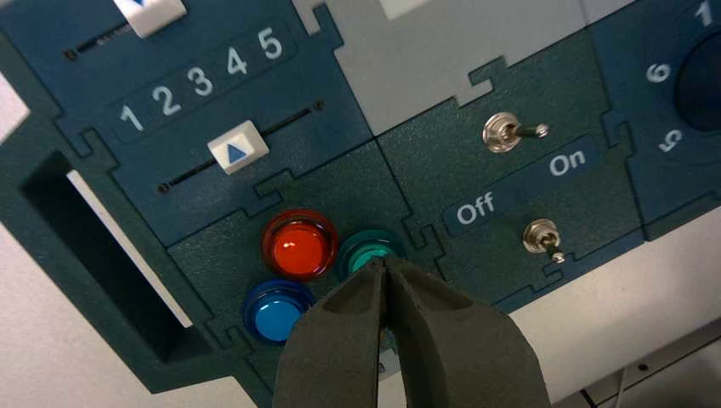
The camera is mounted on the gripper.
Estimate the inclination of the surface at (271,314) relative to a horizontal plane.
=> ~2 deg.
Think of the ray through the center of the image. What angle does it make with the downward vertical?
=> ~17 deg.
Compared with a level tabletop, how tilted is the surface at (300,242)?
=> ~3 deg.
